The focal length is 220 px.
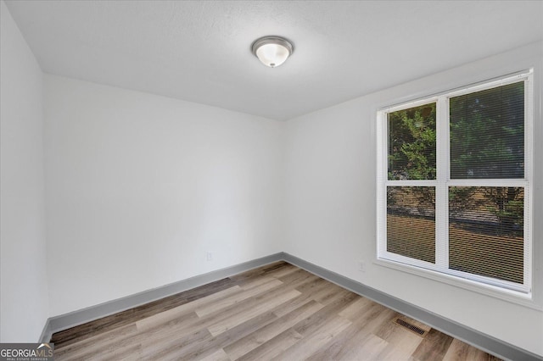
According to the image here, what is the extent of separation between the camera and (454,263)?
212 centimetres

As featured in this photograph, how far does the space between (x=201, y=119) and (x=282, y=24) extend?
1.90m

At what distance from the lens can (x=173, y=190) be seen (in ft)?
9.14

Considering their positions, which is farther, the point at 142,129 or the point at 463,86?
the point at 142,129

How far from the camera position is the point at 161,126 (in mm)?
2699

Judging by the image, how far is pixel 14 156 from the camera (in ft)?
4.70

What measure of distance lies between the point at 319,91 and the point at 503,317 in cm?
270

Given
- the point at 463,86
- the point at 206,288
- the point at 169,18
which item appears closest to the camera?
the point at 169,18

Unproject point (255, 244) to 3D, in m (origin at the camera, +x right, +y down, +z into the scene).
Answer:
(-0.26, 1.08, 3.61)

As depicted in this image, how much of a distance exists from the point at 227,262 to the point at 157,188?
1.49 meters

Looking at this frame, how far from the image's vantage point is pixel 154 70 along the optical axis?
2061 millimetres

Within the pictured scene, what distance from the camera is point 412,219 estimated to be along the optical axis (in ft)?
7.92

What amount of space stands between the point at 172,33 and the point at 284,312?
9.19 ft

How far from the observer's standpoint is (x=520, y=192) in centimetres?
177

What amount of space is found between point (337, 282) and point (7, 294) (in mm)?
3138

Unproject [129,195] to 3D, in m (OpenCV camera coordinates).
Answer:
(-1.64, 0.17, 2.48)

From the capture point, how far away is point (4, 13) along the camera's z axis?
1.27 metres

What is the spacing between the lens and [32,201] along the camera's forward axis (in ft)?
5.66

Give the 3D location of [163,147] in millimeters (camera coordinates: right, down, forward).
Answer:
(-1360, -421, 2705)

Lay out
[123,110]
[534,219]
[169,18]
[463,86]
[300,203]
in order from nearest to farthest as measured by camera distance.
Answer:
[169,18]
[534,219]
[463,86]
[123,110]
[300,203]

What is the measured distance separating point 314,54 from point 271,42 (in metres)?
0.42

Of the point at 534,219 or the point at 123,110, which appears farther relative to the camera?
the point at 123,110

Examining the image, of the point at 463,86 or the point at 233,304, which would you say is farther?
the point at 233,304
